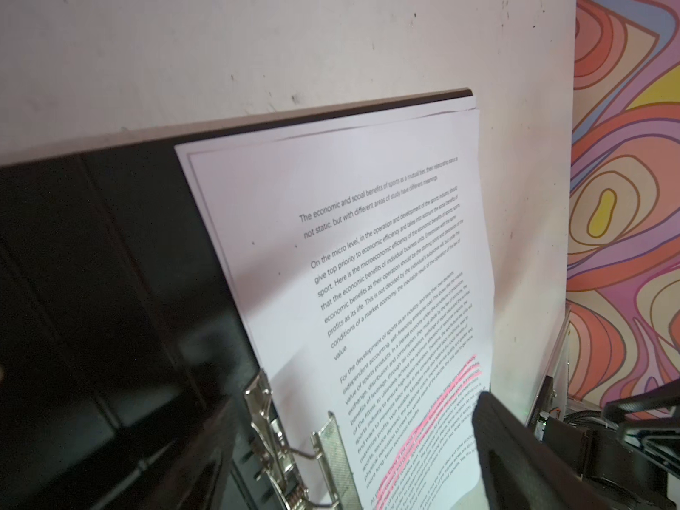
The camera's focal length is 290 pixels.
What's the depth of pixel 22,187 in this frame, in centimetres?

6.9

Please tell me the depth of pixel 95,326 as seen from the camera. Measure in centimetres.

8.1

For the log: distance between pixel 371,316 and pixel 13,409, in centimetres?

13.0

Is pixel 497,146 more remote from the camera than pixel 540,324?

No

Camera distance of pixel 664,158, in centimetres?

45.6

